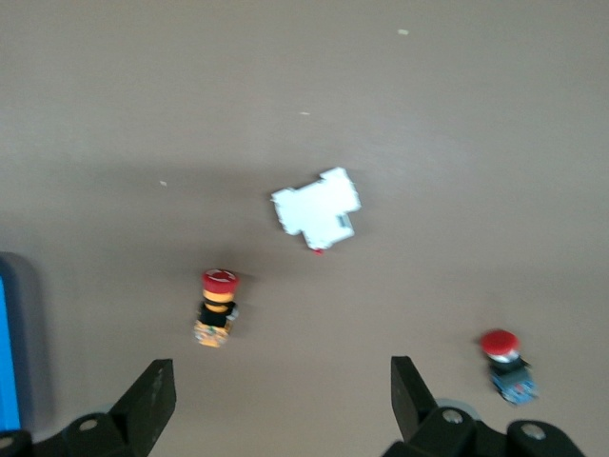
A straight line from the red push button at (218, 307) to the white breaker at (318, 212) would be 0.145 metres long.
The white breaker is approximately 0.081 metres in width.
